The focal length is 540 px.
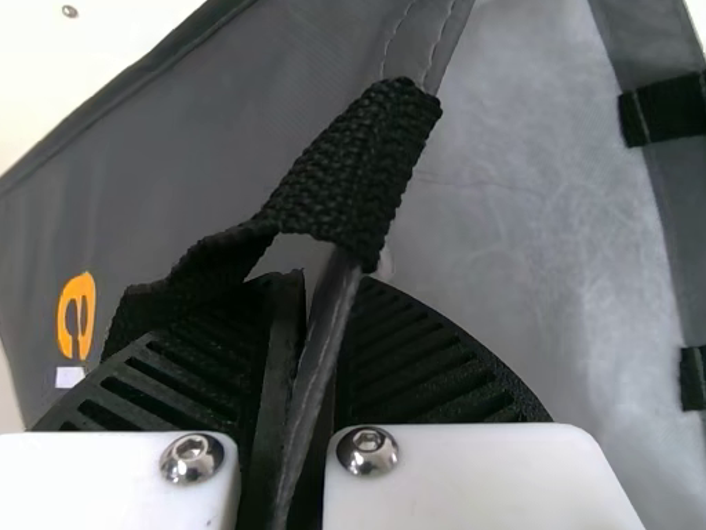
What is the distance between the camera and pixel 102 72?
55.5 cm

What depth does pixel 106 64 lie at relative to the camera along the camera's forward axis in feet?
1.84

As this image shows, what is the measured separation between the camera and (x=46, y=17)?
543 mm

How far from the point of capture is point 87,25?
1.848ft

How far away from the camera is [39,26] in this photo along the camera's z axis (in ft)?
1.76

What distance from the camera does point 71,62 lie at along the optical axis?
54.0 centimetres

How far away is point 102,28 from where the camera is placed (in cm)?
56.6

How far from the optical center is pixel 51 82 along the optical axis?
52.3cm

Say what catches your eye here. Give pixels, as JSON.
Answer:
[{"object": "black woven handle", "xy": [356, 160]}]
